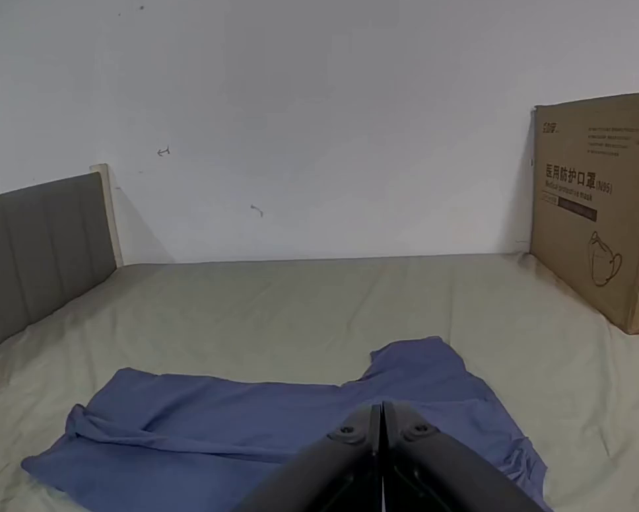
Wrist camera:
[request] Is pixel x=261, y=61 in excess of 170 cm from the lens?
[reply] no
[request] Is pixel x=275, y=341 in excess of 200 cm from the lens?
[reply] no
[request] Is pixel x=556, y=246 in excess of 50 cm from the lens?
[reply] yes
[request] Is pixel x=450, y=55 in excess of 200 cm from the lens?
[reply] no
[request] Is pixel x=514, y=240 in excess of 48 cm from the lens?
[reply] yes
[request] Is pixel x=632, y=108 in excess of 91 cm from the lens?
[reply] no
[request] How far do you reckon pixel x=450, y=55 is from pixel x=146, y=201 (cm)? Digits only.
[reply] 116.2
[request] distance from camera to pixel x=146, y=201 (cm)? Digits only.
[reply] 130.7
